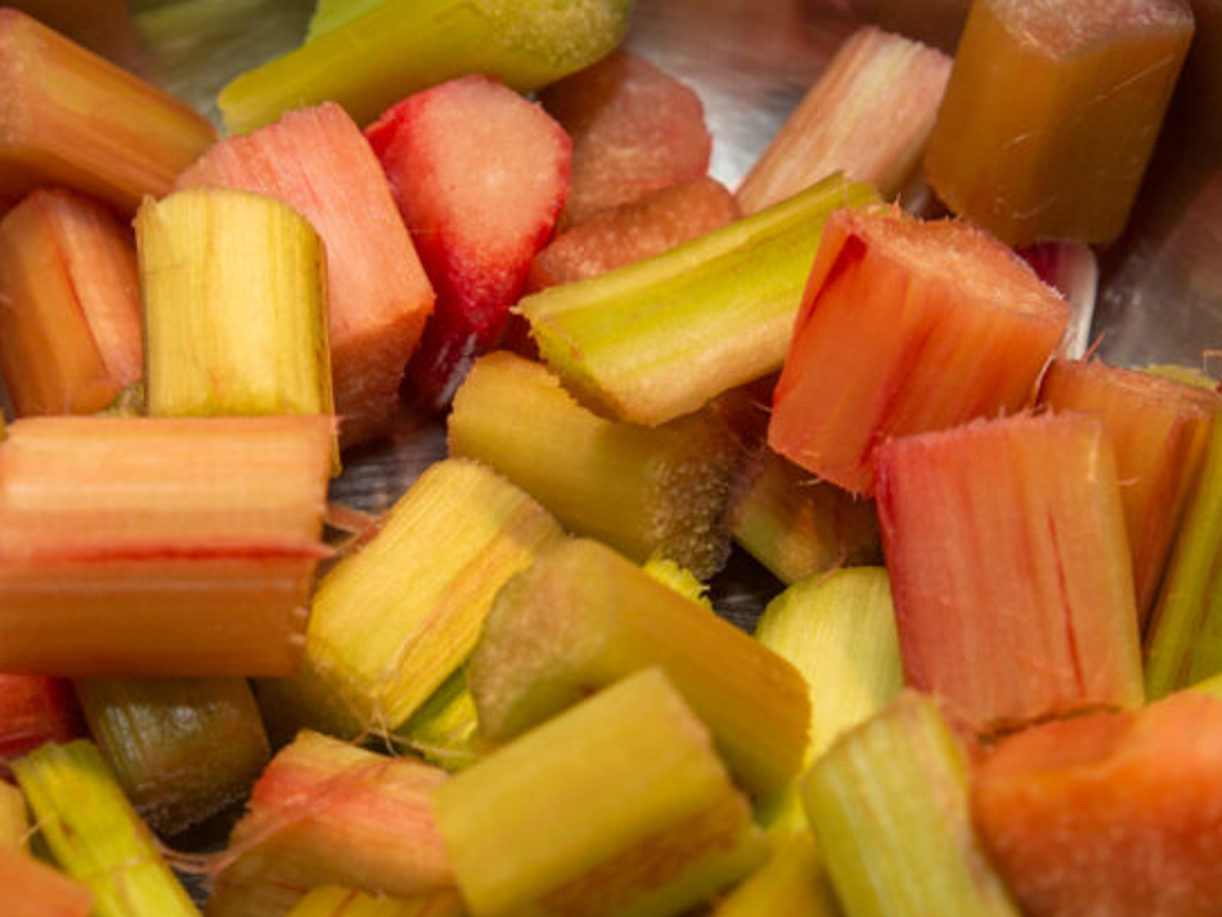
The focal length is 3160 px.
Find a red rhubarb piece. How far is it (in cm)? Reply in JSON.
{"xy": [470, 212], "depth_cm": 25.4}
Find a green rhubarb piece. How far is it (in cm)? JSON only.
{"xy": [463, 3], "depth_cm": 25.8}
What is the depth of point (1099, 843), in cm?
20.2
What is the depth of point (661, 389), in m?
0.234
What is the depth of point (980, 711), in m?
0.219
